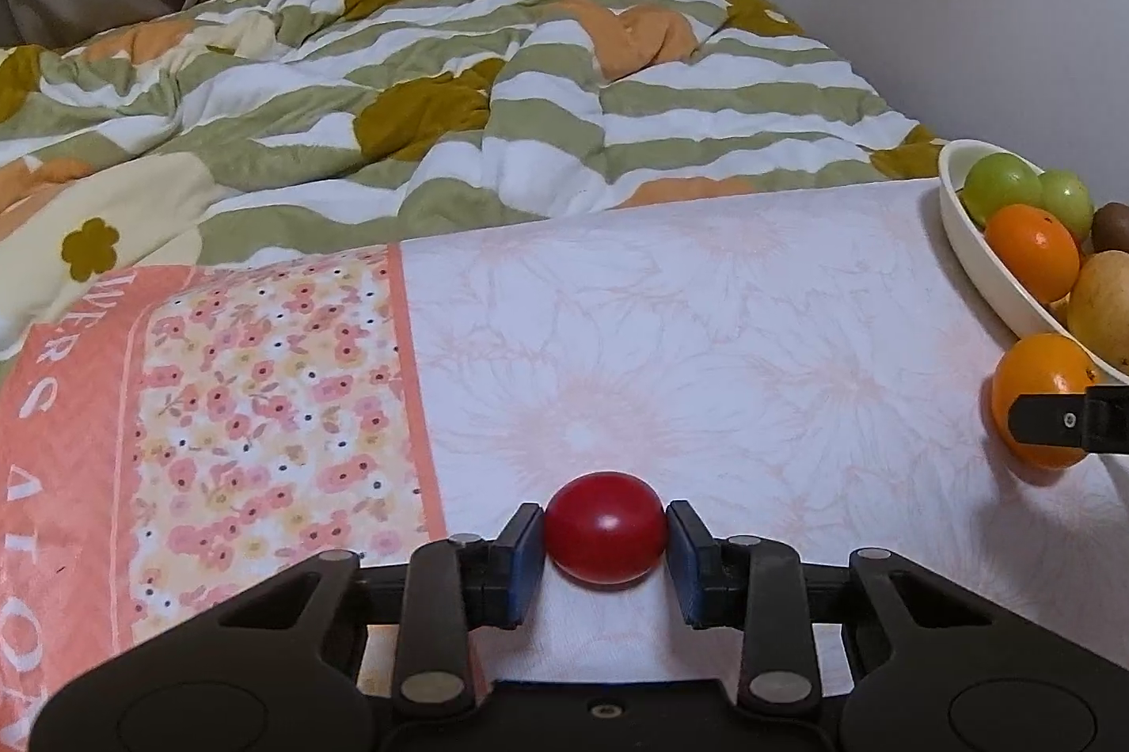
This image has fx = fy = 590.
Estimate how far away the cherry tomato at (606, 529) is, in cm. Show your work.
True span: about 3.1 cm
Edges: (606, 471), (606, 588)
Span in pixels = 588 - 471 = 117 px
Depth = focal length * true span / span in pixels = 590 * 3.1 / 117 = 15.6 cm
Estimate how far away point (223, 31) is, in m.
0.634
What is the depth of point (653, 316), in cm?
22.4
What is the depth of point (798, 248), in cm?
26.1
